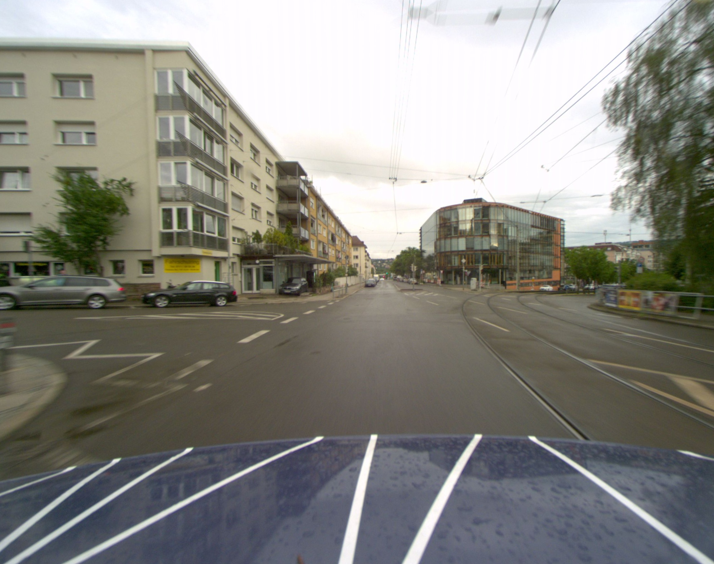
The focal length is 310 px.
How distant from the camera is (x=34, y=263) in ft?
66.2

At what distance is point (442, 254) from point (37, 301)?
63.7 metres

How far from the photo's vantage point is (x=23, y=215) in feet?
65.9

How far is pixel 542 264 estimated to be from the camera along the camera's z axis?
72665mm

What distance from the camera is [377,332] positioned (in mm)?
8460

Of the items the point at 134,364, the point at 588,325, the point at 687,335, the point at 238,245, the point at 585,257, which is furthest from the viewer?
the point at 585,257

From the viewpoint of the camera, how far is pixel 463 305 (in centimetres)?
1596

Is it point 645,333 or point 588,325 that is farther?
point 588,325

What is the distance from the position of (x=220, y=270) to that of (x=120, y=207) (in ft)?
23.1

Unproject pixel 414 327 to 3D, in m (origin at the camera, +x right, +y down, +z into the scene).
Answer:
(1.75, 1.37, 9.13)

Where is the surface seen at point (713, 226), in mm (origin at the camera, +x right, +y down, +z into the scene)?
(16744, -2611, 13467)

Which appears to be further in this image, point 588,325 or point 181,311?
point 181,311

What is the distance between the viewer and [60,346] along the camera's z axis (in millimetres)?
7653

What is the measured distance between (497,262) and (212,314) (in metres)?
60.3

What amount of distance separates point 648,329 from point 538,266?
73.0 metres

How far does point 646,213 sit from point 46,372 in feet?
75.5

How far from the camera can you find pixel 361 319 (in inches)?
475

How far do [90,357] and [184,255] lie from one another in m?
13.9

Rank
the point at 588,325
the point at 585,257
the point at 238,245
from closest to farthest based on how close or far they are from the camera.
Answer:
the point at 588,325 < the point at 238,245 < the point at 585,257

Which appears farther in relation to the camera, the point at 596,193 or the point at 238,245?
the point at 238,245

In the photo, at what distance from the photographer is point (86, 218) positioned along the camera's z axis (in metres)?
17.4

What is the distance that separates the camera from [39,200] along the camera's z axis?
19754 mm

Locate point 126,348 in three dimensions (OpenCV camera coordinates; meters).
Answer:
(-5.36, 1.57, 7.57)
